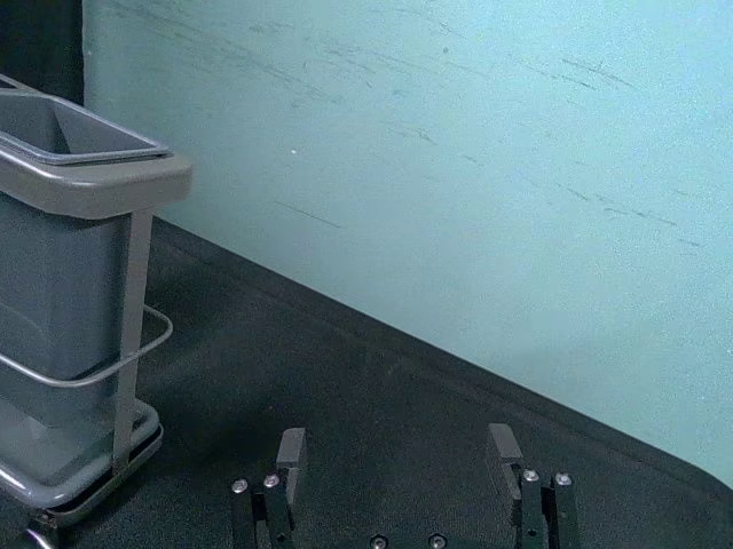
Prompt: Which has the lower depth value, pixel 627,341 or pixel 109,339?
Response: pixel 109,339

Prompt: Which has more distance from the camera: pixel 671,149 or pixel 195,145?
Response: pixel 195,145

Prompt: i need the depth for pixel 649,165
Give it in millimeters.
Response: 579 mm

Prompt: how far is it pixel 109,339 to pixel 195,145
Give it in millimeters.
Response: 667 mm

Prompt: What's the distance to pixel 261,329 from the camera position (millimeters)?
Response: 368 mm

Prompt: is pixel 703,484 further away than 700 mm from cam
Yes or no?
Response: no

